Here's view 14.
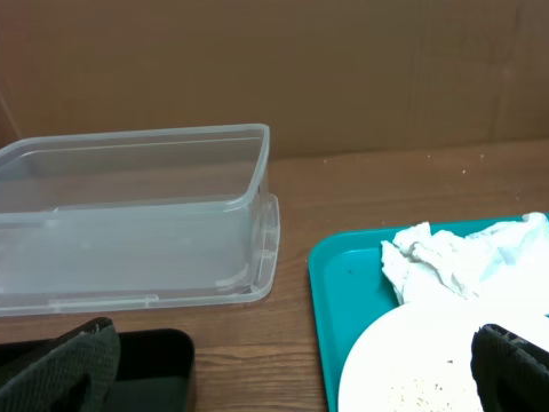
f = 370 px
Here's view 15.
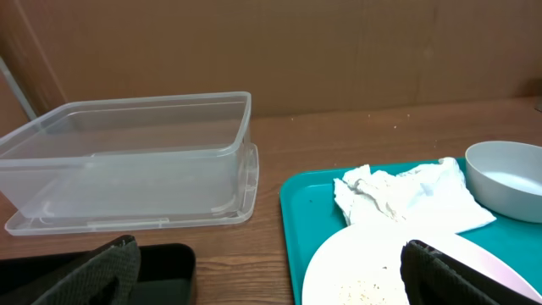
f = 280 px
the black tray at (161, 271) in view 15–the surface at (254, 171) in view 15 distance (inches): 8
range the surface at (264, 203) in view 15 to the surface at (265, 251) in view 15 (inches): 3
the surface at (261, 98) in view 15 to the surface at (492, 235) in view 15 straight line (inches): 18
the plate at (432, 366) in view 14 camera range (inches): 10
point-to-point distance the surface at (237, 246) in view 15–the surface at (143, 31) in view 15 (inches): 18
